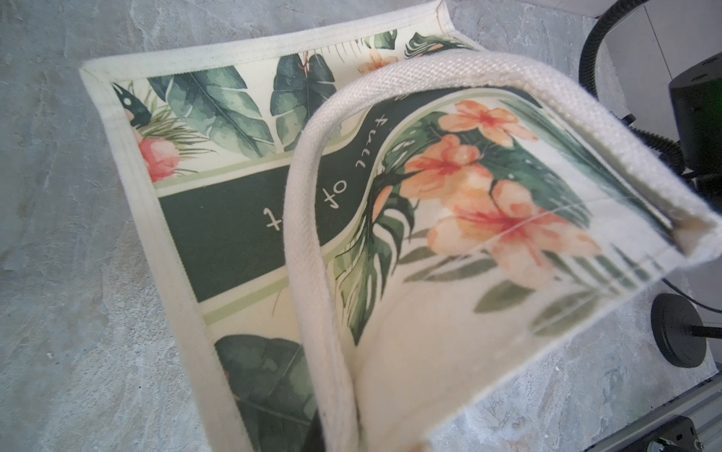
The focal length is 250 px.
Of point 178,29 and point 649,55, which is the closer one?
point 178,29

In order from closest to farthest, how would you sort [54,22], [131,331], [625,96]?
[131,331]
[54,22]
[625,96]

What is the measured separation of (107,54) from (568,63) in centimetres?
72.5

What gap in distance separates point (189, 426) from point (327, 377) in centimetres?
20.2

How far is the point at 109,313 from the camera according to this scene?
216mm

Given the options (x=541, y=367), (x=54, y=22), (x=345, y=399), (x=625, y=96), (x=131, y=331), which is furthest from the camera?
(x=625, y=96)

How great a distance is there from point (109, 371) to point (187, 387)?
0.06m

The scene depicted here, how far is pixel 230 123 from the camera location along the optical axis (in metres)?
0.25

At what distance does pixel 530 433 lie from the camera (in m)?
0.32

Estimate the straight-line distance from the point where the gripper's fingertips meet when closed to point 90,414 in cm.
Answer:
24.9

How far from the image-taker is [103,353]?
0.21 metres

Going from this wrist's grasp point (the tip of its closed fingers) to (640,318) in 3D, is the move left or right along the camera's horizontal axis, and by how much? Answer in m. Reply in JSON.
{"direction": "right", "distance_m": 0.486}

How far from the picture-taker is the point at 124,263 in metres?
0.23

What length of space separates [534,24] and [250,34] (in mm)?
528

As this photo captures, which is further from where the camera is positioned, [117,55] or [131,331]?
[117,55]

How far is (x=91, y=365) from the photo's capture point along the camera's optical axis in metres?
0.21

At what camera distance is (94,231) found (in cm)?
22.3

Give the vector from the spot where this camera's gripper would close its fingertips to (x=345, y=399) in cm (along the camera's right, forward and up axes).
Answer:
(-0.3, -1.7, 0.3)

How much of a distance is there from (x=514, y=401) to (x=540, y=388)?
0.05 metres

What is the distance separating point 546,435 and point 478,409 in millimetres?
115

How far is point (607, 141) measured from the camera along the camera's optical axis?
0.09m

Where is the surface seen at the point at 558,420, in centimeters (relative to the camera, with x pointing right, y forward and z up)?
(27.7, 33.8, -23.3)

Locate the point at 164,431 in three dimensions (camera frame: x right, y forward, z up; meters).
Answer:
(-0.158, 0.212, -0.155)

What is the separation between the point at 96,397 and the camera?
203mm

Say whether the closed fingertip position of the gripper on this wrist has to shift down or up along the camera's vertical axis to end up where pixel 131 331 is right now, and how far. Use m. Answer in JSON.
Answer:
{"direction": "down", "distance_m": 0.028}

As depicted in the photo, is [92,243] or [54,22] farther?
[54,22]

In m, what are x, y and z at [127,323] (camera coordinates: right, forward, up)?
(-0.195, 0.218, -0.072)
